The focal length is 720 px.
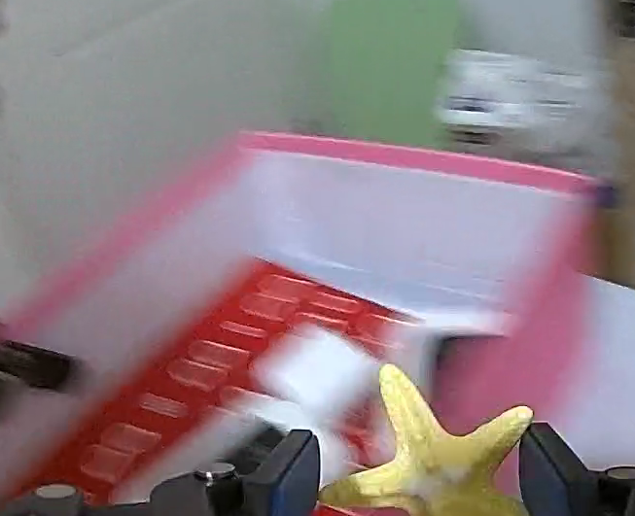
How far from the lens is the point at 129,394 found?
36.4 centimetres

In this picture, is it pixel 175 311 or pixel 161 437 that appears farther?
pixel 175 311

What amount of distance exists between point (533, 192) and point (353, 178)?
0.103 m

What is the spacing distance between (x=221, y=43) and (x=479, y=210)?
1285mm

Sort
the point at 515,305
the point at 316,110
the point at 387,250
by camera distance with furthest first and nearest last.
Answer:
the point at 316,110 > the point at 387,250 > the point at 515,305

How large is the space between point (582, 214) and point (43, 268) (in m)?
1.182

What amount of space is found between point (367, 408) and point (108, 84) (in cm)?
114.7

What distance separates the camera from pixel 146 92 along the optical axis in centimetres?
139.6

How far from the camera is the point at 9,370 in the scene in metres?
0.254

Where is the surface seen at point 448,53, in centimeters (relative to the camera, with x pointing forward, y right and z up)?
(145.5, 26.5, 42.5)

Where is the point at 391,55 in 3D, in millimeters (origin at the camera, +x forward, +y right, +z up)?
(1545, 154, 442)

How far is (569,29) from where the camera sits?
1307 millimetres

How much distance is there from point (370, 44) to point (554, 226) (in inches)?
53.98

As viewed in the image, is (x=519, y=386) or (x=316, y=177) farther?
(x=316, y=177)

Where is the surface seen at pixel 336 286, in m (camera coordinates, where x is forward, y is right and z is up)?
(0.423, 0.011, -0.016)

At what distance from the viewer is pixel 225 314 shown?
1.331 ft

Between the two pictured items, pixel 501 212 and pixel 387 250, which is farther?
pixel 387 250

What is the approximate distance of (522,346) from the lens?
0.265 m

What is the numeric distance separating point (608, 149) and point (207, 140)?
82.5 cm

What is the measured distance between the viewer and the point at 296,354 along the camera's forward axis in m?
0.354

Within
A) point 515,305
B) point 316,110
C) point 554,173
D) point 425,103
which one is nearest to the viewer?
point 515,305

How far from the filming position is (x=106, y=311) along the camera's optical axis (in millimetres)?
364

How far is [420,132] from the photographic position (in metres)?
1.589
